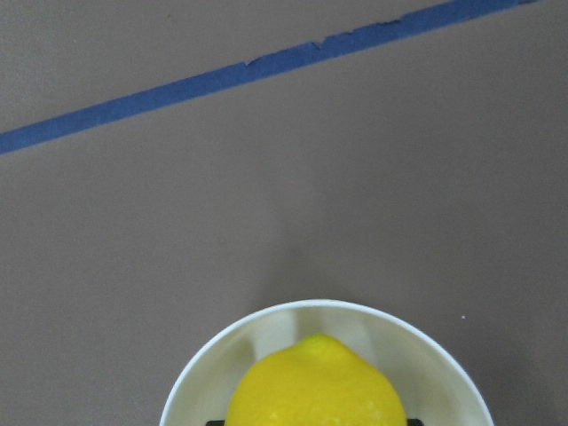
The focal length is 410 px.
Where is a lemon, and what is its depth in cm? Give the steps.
Pixel: (314, 382)
Opposite edges: (241, 379), (387, 379)
Span in pixels = 387 - 241 = 146 px
Real span ≈ 5.2 cm
Depth = focal length × real span / span in pixels = 410 × 5.2 / 146 = 14.6 cm
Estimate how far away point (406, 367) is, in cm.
17.0
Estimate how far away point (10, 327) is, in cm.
20.2
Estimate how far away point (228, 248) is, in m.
0.188
